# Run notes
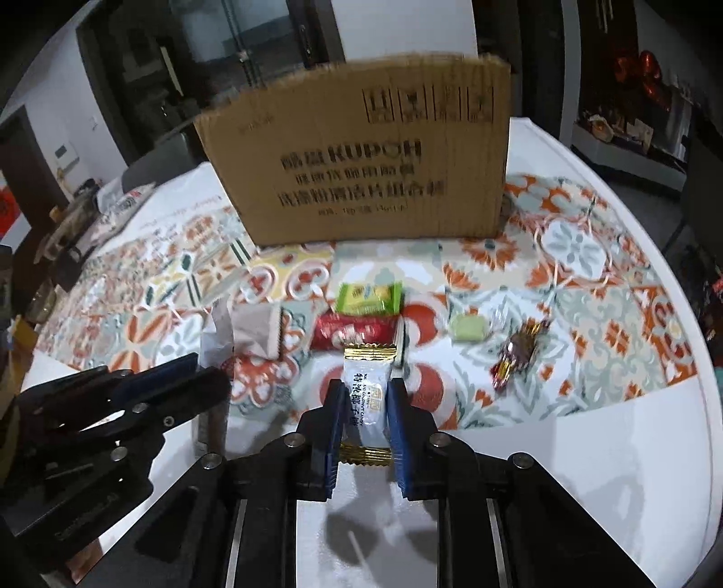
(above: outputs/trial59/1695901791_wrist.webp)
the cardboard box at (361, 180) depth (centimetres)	19.1
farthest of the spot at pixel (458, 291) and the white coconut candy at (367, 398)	spot at pixel (458, 291)
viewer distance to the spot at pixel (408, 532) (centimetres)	11.3
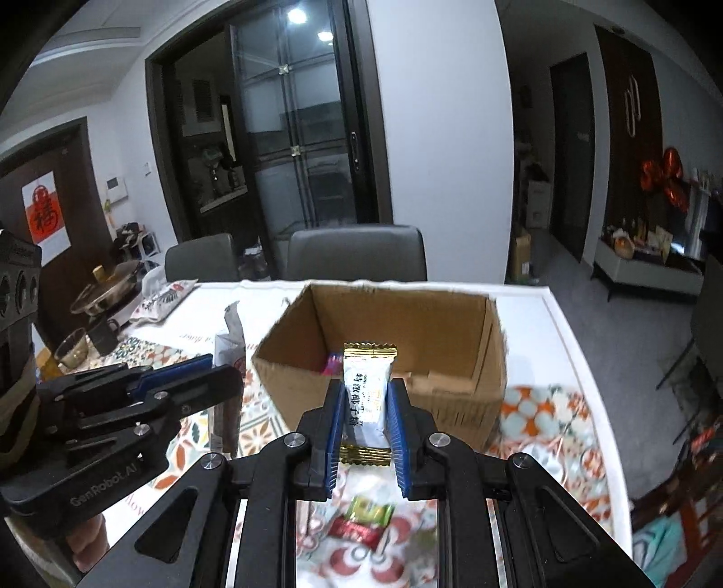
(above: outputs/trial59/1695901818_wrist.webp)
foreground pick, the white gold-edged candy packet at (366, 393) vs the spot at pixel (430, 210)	white gold-edged candy packet at (366, 393)
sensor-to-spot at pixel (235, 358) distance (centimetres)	14.6
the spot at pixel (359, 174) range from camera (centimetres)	130.3
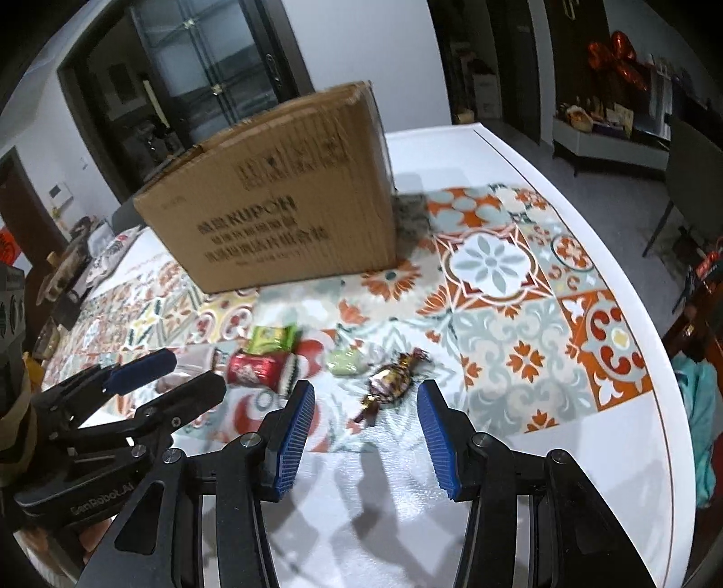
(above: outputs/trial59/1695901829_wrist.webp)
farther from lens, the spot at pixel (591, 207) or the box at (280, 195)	spot at pixel (591, 207)
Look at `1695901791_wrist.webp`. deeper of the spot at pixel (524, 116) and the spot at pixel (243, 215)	spot at pixel (524, 116)
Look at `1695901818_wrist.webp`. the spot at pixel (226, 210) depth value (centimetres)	211.6
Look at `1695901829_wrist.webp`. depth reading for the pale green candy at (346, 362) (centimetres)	19.1
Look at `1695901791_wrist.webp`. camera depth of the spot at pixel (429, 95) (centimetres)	12.8
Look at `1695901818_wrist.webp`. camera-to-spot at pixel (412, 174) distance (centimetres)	117.4
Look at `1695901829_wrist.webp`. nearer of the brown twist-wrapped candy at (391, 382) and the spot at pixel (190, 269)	brown twist-wrapped candy at (391, 382)
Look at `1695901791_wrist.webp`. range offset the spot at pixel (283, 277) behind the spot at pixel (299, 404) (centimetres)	7.1
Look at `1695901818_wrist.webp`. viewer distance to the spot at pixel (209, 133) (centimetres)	199.6
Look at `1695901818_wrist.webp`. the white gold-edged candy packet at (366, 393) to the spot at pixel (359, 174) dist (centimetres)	139.8
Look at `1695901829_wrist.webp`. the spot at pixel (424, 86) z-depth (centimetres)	94.1
